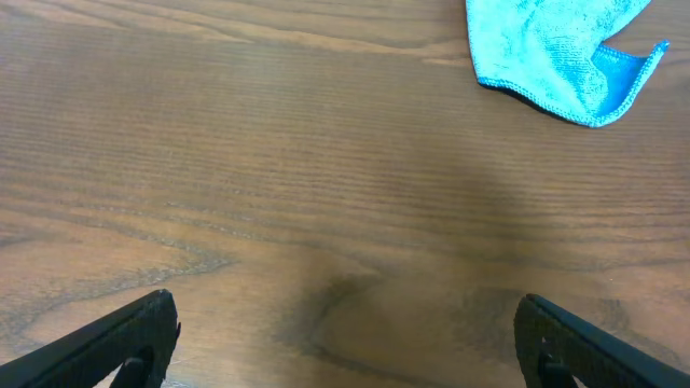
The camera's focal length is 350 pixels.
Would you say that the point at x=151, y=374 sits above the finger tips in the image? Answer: no
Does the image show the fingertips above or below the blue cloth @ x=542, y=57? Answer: below
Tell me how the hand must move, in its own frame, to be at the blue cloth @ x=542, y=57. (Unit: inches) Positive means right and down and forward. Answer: [6.2, -2.1, 8.9]
